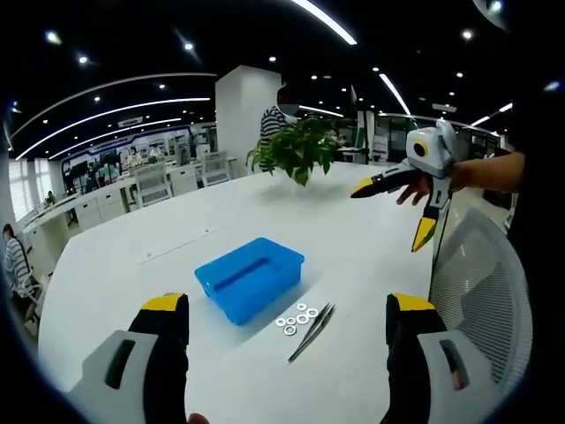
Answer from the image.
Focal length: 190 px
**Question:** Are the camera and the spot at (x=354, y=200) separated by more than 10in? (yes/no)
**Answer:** Yes.

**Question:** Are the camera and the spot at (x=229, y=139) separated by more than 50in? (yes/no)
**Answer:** Yes.

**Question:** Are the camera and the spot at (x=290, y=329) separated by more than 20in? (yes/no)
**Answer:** No.

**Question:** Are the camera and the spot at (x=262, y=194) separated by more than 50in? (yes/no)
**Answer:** No.

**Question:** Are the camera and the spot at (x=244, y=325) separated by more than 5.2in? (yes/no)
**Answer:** Yes.

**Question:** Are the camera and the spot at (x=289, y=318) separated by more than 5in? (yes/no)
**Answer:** Yes.

